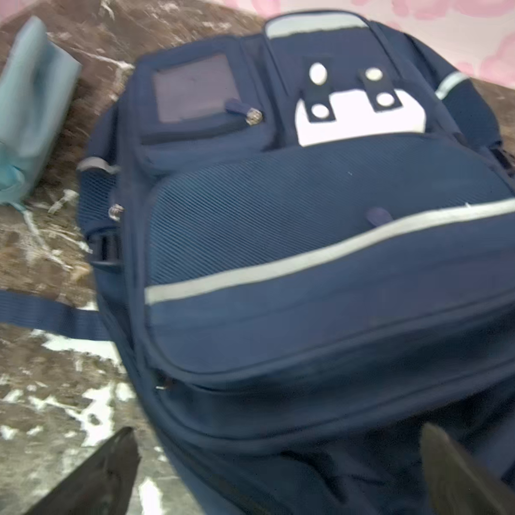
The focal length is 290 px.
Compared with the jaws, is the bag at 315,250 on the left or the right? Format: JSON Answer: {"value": "right"}
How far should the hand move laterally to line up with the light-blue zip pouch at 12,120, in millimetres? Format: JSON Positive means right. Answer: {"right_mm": -245}
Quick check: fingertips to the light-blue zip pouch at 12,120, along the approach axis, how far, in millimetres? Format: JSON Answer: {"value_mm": 237}
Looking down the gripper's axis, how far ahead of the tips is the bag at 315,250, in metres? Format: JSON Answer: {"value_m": 0.097}
